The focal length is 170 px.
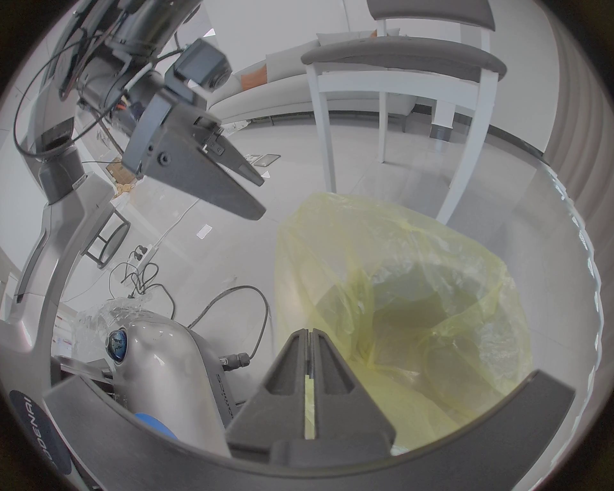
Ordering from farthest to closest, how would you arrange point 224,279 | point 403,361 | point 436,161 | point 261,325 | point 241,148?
1. point 241,148
2. point 436,161
3. point 224,279
4. point 261,325
5. point 403,361

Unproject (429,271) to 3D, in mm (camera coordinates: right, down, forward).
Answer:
(119, 25, 138)

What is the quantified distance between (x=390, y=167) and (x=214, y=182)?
76.9 centimetres

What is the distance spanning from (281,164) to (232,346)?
2.770 ft

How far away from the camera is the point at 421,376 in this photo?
20.6 centimetres

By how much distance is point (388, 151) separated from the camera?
0.730m

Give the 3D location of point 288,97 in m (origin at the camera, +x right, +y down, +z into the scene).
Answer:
(-0.149, -1.178, 1.039)

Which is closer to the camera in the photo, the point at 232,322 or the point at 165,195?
the point at 232,322

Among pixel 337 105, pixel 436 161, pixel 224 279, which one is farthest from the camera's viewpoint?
pixel 337 105

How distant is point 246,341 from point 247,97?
6.159 feet

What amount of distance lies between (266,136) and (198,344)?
5.005 ft

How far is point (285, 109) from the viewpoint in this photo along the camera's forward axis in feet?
3.766

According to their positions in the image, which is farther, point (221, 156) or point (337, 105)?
point (337, 105)

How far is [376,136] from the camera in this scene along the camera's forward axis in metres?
0.875

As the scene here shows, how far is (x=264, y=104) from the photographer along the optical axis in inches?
46.42

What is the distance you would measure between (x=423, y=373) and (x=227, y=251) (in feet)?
2.035

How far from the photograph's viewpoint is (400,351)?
0.847 ft

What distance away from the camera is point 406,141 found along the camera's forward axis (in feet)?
2.556

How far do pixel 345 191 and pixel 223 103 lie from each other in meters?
1.903

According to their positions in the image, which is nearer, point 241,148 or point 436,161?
point 436,161

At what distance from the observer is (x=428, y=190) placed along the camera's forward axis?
1.696 feet

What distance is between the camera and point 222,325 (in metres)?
0.388

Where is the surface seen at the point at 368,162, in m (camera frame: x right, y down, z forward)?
(0.286, -0.390, 0.693)
